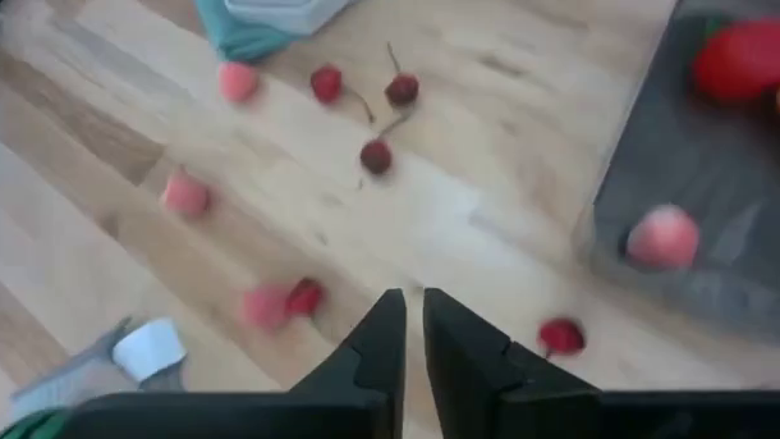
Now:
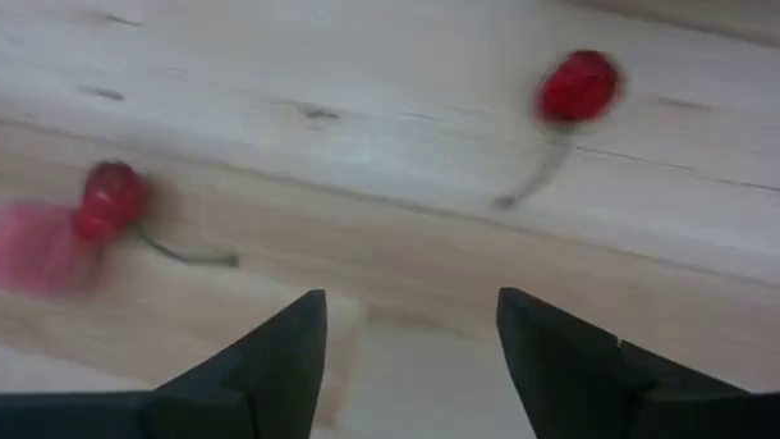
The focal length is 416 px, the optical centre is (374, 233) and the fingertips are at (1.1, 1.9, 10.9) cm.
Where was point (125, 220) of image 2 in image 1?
[307, 310]
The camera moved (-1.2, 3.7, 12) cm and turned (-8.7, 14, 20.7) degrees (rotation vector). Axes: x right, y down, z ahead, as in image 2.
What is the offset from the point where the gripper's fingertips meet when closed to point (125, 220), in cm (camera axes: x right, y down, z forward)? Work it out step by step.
In image 1: (307, 310)
Lens distortion: small
With the camera's turn undone = (307, 310) rotated by (8.7, -14, -20.7) degrees = (224, 288)
Parallax in x = 224 − 125 = 99 px
Pixels from centre = 224 − 374 = -150 px
Depth = (focal length × move right − pixels from centre × move ahead) / parallax = (416 × (-1.2) − (-150) × 12) / 99 = (-499.2 − (-1800)) / 99 = 1300.8 / 99 = 13.1 cm
Right of the camera = (x − centre x) × depth / focal length = (125 − 374) × 13.1 / 416 = -7.8 cm
Down from the camera = (y − centre y) × depth / focal length = (220 − 233) × 13.1 / 416 = -0.4 cm
Offset = (right, down, depth) − fingertips = (-7.8, -0.4, 13.1) − (1.1, 1.9, 10.9) = (-8.9, -2.3, 2.2) cm
Would closing now pinch that exact spot? no
